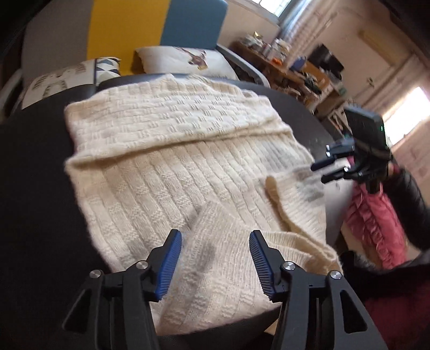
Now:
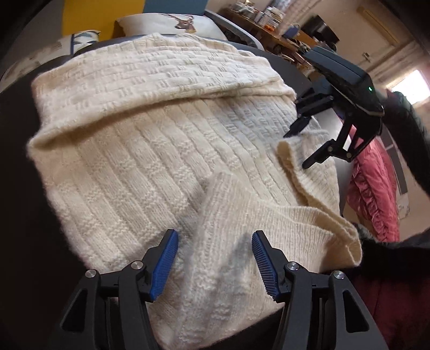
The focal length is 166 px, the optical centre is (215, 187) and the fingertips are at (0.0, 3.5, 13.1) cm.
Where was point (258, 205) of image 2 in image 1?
[240, 228]
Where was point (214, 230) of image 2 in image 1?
[199, 241]
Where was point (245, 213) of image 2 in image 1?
[227, 233]
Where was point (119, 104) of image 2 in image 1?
[138, 144]
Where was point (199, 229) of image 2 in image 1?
[189, 240]
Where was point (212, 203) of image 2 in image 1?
[201, 222]
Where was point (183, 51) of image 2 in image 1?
[191, 96]
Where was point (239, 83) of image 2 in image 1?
[236, 127]
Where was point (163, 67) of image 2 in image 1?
[173, 113]
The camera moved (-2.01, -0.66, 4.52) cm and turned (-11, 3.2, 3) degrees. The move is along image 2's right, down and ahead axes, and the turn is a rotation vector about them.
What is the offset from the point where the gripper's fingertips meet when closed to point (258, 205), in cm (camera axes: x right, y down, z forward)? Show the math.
In image 1: (240, 228)
Lens distortion: small
Without the rotation = (240, 228) rotated by (11, -3.2, -3) degrees = (231, 194)
Parallax in x = 231 - 258 = -27 px
Pixels from centre = 231 - 215 = 16 px
Depth = (focal length * move right - pixels from centre * move ahead) / parallax = (166 * (-2.01) - 16 * 4.52) / (-27) = (-333.66 - 72.32) / (-27) = -405.98 / (-27) = 15.0 cm
Right of the camera = (x - centre x) * depth / focal length = (258 - 215) * 15.0 / 166 = 3.9 cm
Down from the camera = (y - centre y) * depth / focal length = (205 - 187) * 15.0 / 166 = 1.6 cm
From the fingertips = (right, down, depth) - fingertips = (3.9, 1.6, 15.0) - (0.0, 3.5, 13.1) = (3.9, -1.9, 1.9) cm
Between the fingers? no
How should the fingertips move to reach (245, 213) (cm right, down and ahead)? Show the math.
In image 1: (227, 233)
Lens distortion: small
Without the rotation = (227, 233) rotated by (11, -3.2, -3) degrees = (219, 200)
Parallax in x = 219 - 245 = -26 px
Pixels from centre = 219 - 215 = 4 px
Depth = (focal length * move right - pixels from centre * move ahead) / parallax = (166 * (-2.01) - 4 * 4.52) / (-26) = (-333.66 - 18.08) / (-26) = -351.74 / (-26) = 13.5 cm
Right of the camera = (x - centre x) * depth / focal length = (245 - 215) * 13.5 / 166 = 2.4 cm
Down from the camera = (y - centre y) * depth / focal length = (213 - 187) * 13.5 / 166 = 2.1 cm
From the fingertips = (right, down, depth) - fingertips = (2.4, 2.1, 13.5) - (0.0, 3.5, 13.1) = (2.4, -1.4, 0.4) cm
Between the fingers? maybe
